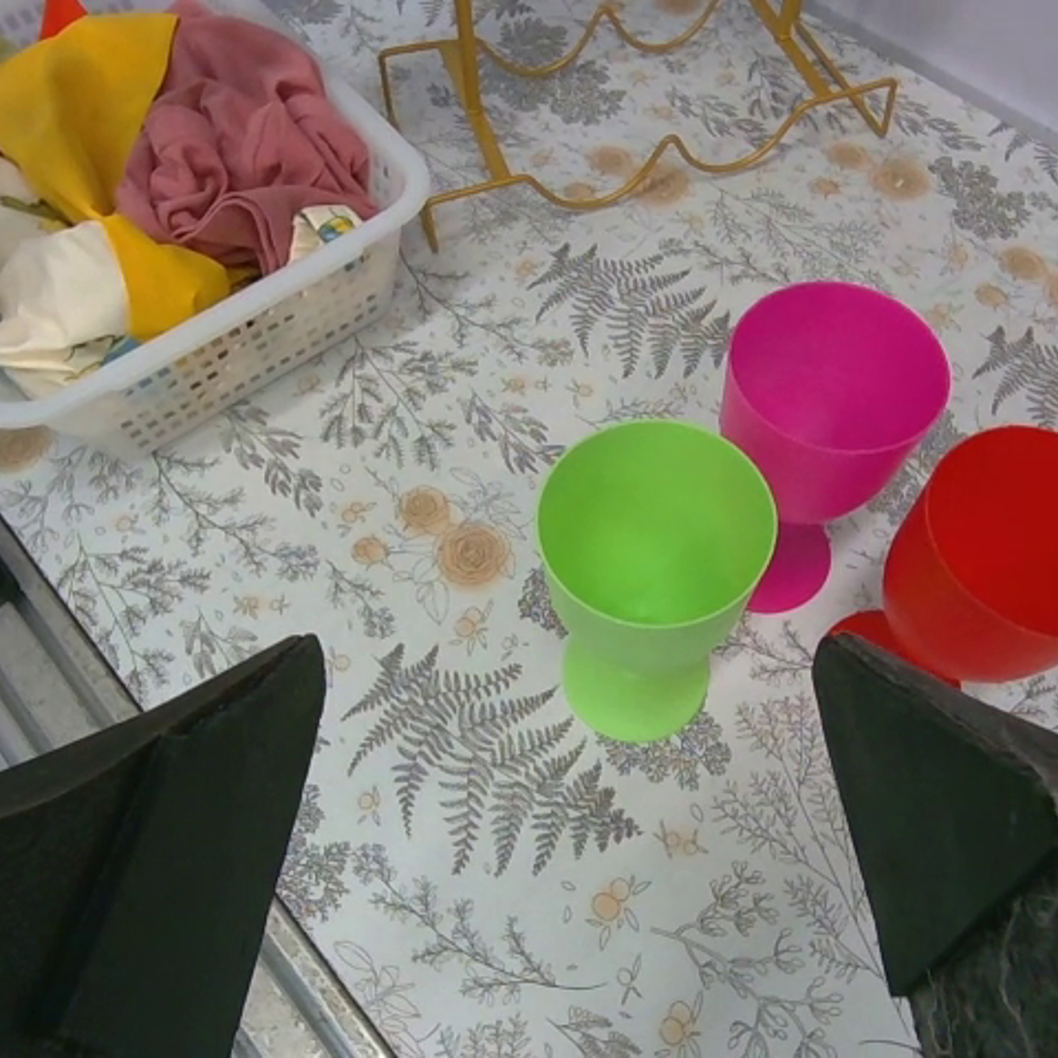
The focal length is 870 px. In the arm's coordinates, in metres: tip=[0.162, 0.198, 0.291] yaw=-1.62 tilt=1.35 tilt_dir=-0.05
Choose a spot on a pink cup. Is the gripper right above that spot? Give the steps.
Pink cup: pixel (838, 373)
Spot straight below the gripper: (592, 860)
Gap right in the image ≈ 0.113 m
Gap up in the image ≈ 0.190 m
Image right, in the arm's axes = (cos(yaw), sin(yaw)) = (cos(-1.62), sin(-1.62)) = (-0.049, -0.999)
Image up, in the arm's axes = (-sin(yaw), cos(yaw)) = (0.999, -0.049)
Move = gap right × image right + gap up × image up = 0.113 × (-0.049, -0.999) + 0.190 × (0.999, -0.049) = (0.184, -0.122) m
New position = tip + move = (0.162, 0.198) + (0.184, -0.122) = (0.346, 0.076) m
Distance to move = √(0.184² + (-0.122)²) = 0.221 m
Lined up (within 0.02 m)? 0.221 ≥ 0.02, so no
